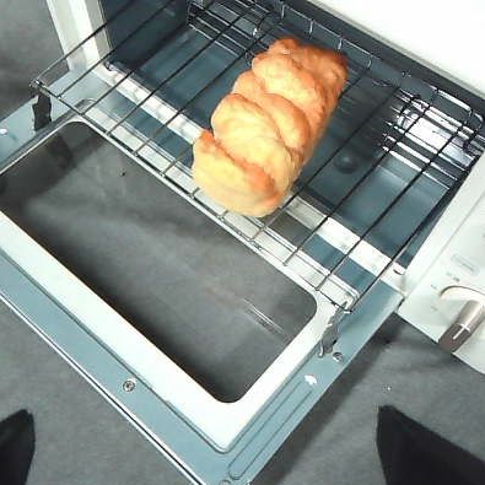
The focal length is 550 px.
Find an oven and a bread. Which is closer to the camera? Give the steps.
Oven: pixel (213, 319), depth ≈ 37.8 cm
Bread: pixel (270, 122), depth ≈ 29.1 cm
Depths: 29.1 < 37.8
Answer: bread
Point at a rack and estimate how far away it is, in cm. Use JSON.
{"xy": [147, 79], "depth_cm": 42.8}
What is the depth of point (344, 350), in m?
0.33
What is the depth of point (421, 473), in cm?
10.0
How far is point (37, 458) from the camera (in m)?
0.34
